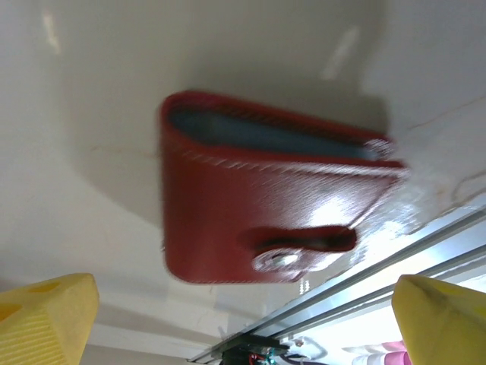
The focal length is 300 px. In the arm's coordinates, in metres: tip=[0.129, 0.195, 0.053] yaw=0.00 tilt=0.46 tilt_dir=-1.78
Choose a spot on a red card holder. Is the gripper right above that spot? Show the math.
Red card holder: pixel (269, 188)
Spot straight below the gripper: (251, 232)
Offset right in the image ≈ 0.004 m
Offset up in the image ≈ 0.025 m
Image right, in the arm's axes = (cos(yaw), sin(yaw)) = (cos(0.00), sin(0.00)) = (1.000, 0.000)
Image up, in the arm's axes = (-sin(yaw), cos(yaw)) = (0.000, 1.000)
Move = offset right · image right + offset up · image up = 0.004 · (1.000, 0.000) + 0.025 · (0.000, 1.000) = (0.004, 0.025) m
Target = tip + move = (0.129, 0.195) + (0.004, 0.025) = (0.133, 0.220) m
Distance to move = √(0.004² + 0.025²) = 0.025 m
Lined up (within 0.02 m)? 0.025 ≥ 0.02, so no
